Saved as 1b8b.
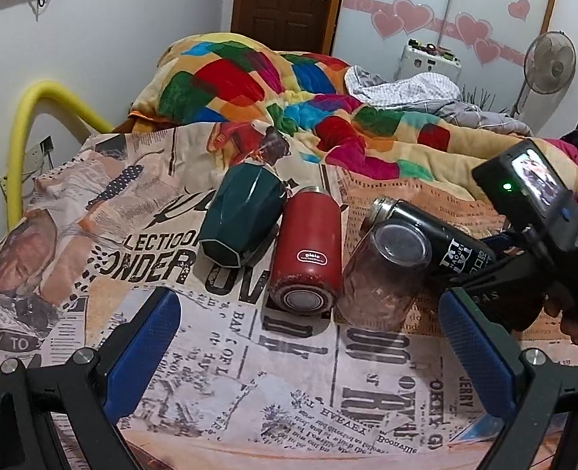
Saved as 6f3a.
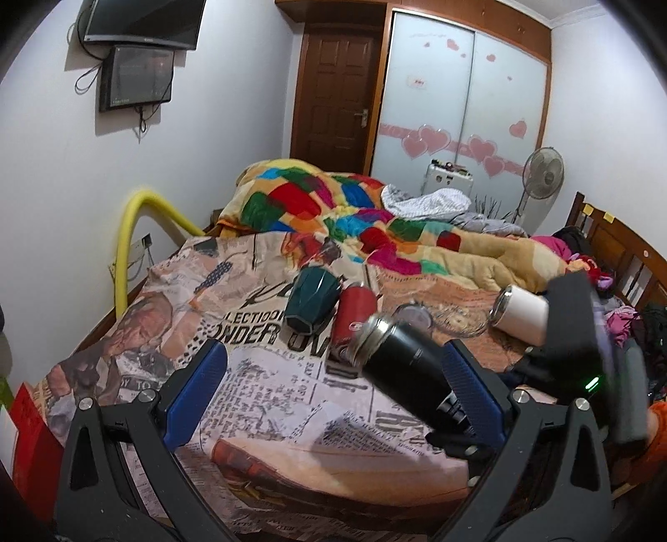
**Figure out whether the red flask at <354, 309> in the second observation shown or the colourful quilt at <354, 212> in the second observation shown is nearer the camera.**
The red flask.

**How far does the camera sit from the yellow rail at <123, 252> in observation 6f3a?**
Roughly 86.1 cm.

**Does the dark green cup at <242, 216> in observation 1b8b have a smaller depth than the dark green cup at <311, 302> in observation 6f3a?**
Yep.

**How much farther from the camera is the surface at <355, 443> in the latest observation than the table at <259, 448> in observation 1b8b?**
5.4 cm.

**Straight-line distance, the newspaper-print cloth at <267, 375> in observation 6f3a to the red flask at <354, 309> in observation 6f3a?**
Roughly 15.0 cm.

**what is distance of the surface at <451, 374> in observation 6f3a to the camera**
Roughly 10.1 cm.

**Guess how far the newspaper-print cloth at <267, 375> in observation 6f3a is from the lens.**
Roughly 30.9 cm.

